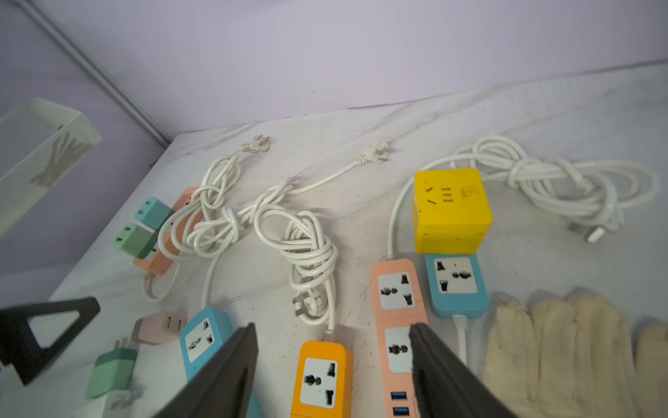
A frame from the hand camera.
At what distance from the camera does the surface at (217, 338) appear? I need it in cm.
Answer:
27.6
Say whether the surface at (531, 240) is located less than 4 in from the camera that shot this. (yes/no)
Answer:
no
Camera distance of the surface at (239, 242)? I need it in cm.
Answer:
39.0
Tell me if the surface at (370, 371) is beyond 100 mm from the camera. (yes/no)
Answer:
yes
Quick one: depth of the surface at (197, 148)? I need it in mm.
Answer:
624
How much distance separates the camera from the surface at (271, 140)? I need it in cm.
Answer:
53.2
